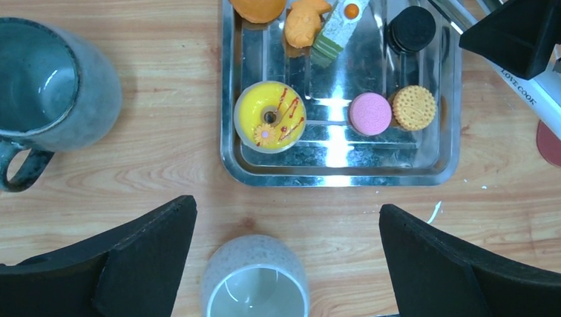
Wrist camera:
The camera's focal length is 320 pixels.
Can you estimate how far the spot at pixel (106, 40) is from the spot at pixel (468, 7), in cm? No need to be exact. -> 39 cm
Is the spot at pixel (551, 198) farther from the camera than the spot at pixel (106, 40)? -> Yes
What's the depth of the spot at pixel (468, 7) in this frame, in cm? No need to be exact. -> 36 cm
distance from camera to the spot at pixel (105, 307), in cm? No need to be exact. -> 8 cm
Is the spot at pixel (222, 172) at less than 70 cm from the camera? -> Yes
Let me check the distance from the spot at pixel (551, 198) to the spot at pixel (105, 307). Answer in cm. No need to be exact. -> 48 cm
